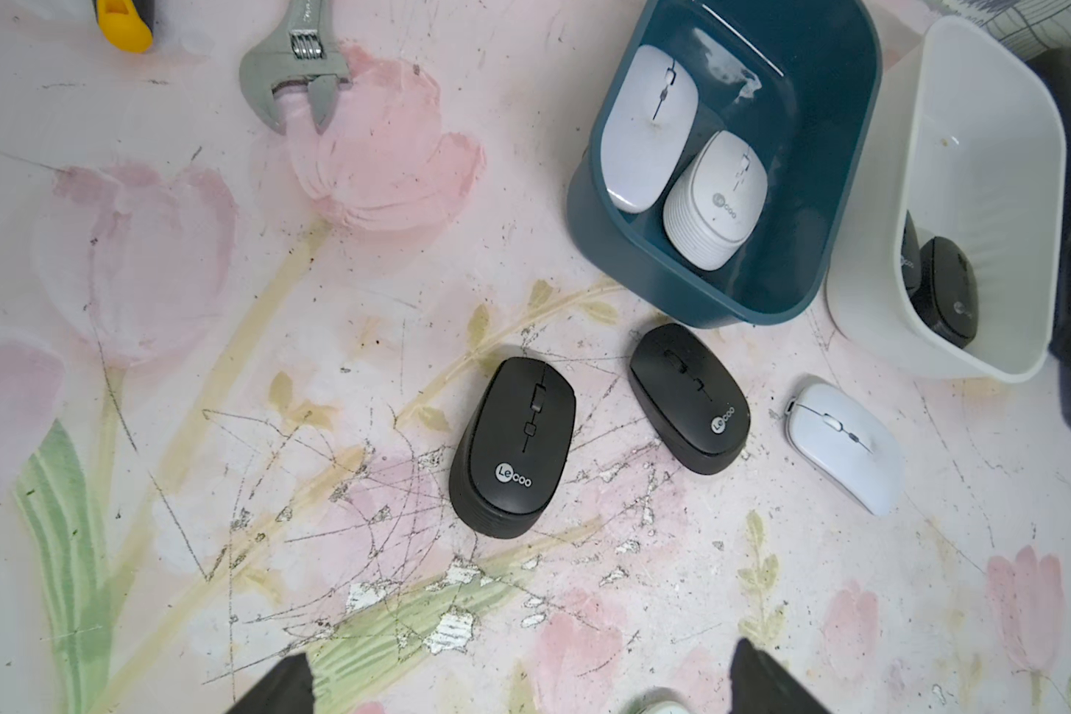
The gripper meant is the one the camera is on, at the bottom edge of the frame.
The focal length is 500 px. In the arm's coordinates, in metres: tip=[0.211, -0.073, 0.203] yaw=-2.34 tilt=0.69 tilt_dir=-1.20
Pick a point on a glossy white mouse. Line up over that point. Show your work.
Glossy white mouse: at (654, 106)
Where the gripper would land: (412, 550)
Offset right in the picture ≈ 0.142 m
Offset up in the picture ≈ 0.259 m
Picture right, in the arm's axes = (cos(yaw), sin(yaw)) = (cos(-2.34), sin(-2.34)) = (-0.696, -0.718)
Picture up, in the arm's axes = (-sin(yaw), cos(yaw)) = (0.718, -0.696)
Move = offset right * picture right + offset up * picture up = 0.142 * (-0.696, -0.718) + 0.259 * (0.718, -0.696) = (0.087, -0.282) m
Goal = tip + move = (0.211, -0.073) + (0.087, -0.282) = (0.298, -0.355) m
Distance to move = sqrt(0.087^2 + (-0.282)^2) = 0.295 m
Lined up before the move (within 0.02 m)? 0.295 >= 0.02, so no
